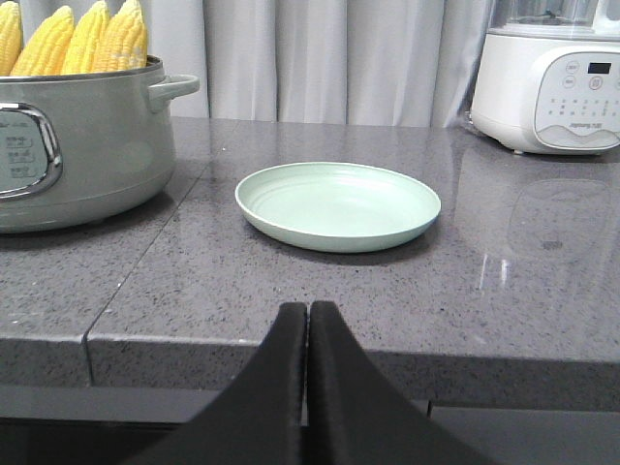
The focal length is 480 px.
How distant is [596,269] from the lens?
15.93 inches

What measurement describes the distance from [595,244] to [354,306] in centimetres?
26.0

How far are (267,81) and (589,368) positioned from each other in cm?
69.9

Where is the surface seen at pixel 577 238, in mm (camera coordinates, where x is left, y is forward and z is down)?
(-256, 459, 19)

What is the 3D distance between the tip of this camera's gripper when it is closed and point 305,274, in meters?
0.259

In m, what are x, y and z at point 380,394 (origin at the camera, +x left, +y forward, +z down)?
(-0.011, 0.077, 0.028)

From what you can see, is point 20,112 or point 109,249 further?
point 109,249

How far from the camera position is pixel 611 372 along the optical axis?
1.003 ft

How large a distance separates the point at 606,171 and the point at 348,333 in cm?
69.6

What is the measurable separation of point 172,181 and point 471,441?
40.9 centimetres

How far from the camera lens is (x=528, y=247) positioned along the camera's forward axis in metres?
0.438

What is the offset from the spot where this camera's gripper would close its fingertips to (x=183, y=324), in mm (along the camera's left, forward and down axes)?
(82, 197, 40)

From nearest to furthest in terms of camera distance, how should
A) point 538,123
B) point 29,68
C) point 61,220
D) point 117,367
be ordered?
point 117,367, point 61,220, point 29,68, point 538,123

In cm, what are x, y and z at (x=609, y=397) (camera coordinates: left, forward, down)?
(-19.7, 31.6, 11.7)

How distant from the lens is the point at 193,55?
0.845 metres

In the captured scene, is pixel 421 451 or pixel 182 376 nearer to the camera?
pixel 421 451

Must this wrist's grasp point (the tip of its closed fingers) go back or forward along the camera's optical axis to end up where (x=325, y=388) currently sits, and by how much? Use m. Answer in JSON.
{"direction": "back", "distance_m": 0.039}

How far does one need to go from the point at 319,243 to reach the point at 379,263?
0.180ft

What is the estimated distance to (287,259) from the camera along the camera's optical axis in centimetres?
40.1

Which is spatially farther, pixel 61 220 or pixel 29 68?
pixel 29 68

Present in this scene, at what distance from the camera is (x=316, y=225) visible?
450 mm

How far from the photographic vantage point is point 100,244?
0.415 meters

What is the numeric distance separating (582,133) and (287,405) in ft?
2.392

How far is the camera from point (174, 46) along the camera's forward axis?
84.1 centimetres

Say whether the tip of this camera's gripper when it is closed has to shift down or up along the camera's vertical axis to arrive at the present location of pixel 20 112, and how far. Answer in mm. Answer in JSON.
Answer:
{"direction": "up", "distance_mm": 109}

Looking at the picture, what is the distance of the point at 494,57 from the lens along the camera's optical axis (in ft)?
2.388

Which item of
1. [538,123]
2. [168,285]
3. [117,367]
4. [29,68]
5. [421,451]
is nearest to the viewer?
[421,451]
